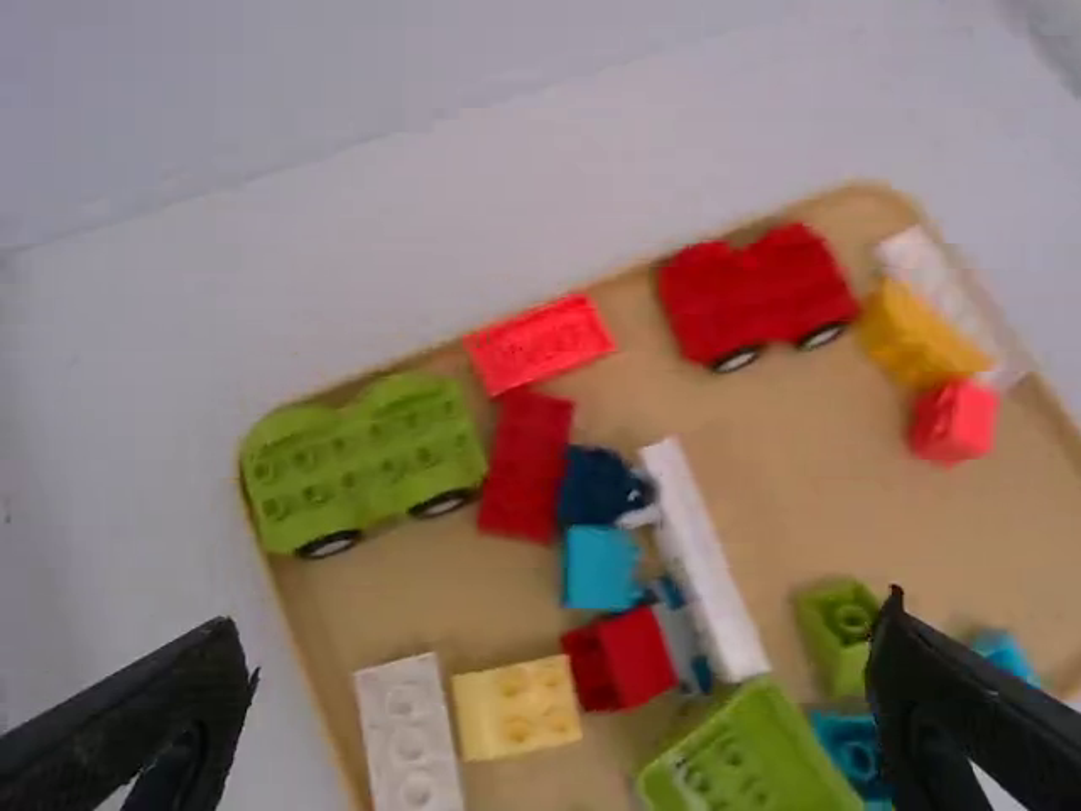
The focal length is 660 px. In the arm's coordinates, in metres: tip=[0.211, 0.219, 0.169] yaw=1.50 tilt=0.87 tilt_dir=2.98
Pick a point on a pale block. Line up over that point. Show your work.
Pale block: pixel (519, 707)
Going straight down, the gripper lands at: (505, 681)
Error right in the picture ≈ 0.006 m
Error up in the picture ≈ -0.010 m
Picture right, in the arm's axes = (cos(yaw), sin(yaw)) = (cos(1.50), sin(1.50)) = (0.071, 0.997)
Picture up, in the arm's axes = (-sin(yaw), cos(yaw)) = (-0.997, 0.071)
Move = error right × picture right + error up × picture up = 0.006 × (0.071, 0.997) + (-0.010) × (-0.997, 0.071) = (0.010, 0.005) m
Goal = tip + move = (0.211, 0.219) + (0.010, 0.005) = (0.221, 0.224) m
Length of the move = √(0.010² + 0.005²) = 0.011 m
Lined up before moving (within 0.02 m)? 0.011 < 0.02, so yes
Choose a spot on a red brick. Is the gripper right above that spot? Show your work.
Red brick: pixel (620, 656)
Going straight down, the gripper lands at: (505, 681)
Error right in the picture ≈ 0.045 m
Error up in the picture ≈ 0.009 m
Picture right, in the arm's axes = (cos(yaw), sin(yaw)) = (cos(1.50), sin(1.50)) = (0.071, 0.997)
Picture up, in the arm's axes = (-sin(yaw), cos(yaw)) = (-0.997, 0.071)
Move = error right × picture right + error up × picture up = 0.045 × (0.071, 0.997) + 0.009 × (-0.997, 0.071) = (-0.006, 0.046) m
Goal = tip + move = (0.211, 0.219) + (-0.006, 0.046) = (0.205, 0.265) m
Length of the move = √((-0.006)² + 0.046²) = 0.046 m
Lined up (within 0.02 m)? 0.046 ≥ 0.02, so no
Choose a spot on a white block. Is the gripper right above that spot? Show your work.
White block: pixel (407, 744)
Going straight down, the gripper lands at: (505, 681)
Error right in the picture ≈ -0.036 m
Error up in the picture ≈ -0.023 m
Picture right, in the arm's axes = (cos(yaw), sin(yaw)) = (cos(1.50), sin(1.50)) = (0.071, 0.997)
Picture up, in the arm's axes = (-sin(yaw), cos(yaw)) = (-0.997, 0.071)
Move = error right × picture right + error up × picture up = -0.036 × (0.071, 0.997) + (-0.023) × (-0.997, 0.071) = (0.020, -0.038) m
Goal = tip + move = (0.211, 0.219) + (0.020, -0.038) = (0.231, 0.181) m
Length of the move = √(0.020² + (-0.038)²) = 0.043 m
Lined up (within 0.02 m)? 0.043 ≥ 0.02, so no
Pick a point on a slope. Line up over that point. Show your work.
Slope: pixel (921, 338)
Going straight down, the gripper lands at: (505, 681)
Error right in the picture ≈ 0.197 m
Error up in the picture ≈ 0.153 m
Picture right, in the arm's axes = (cos(yaw), sin(yaw)) = (cos(1.50), sin(1.50)) = (0.071, 0.997)
Picture up, in the arm's axes = (-sin(yaw), cos(yaw)) = (-0.997, 0.071)
Move = error right × picture right + error up × picture up = 0.197 × (0.071, 0.997) + 0.153 × (-0.997, 0.071) = (-0.139, 0.207) m
Goal = tip + move = (0.211, 0.219) + (-0.139, 0.207) = (0.072, 0.426) m
Length of the move = √((-0.139)² + 0.207²) = 0.249 m
Lined up before moving (within 0.02 m)? 0.249 ≥ 0.02, so no
